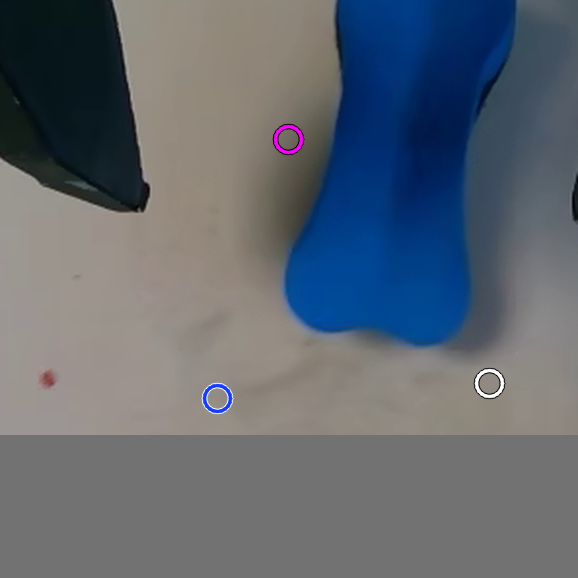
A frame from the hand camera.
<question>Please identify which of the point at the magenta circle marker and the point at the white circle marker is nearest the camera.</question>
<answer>The point at the white circle marker.</answer>
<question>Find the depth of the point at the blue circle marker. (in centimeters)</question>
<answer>15.6 cm.</answer>
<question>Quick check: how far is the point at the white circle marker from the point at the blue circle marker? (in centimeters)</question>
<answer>5.4 cm.</answer>
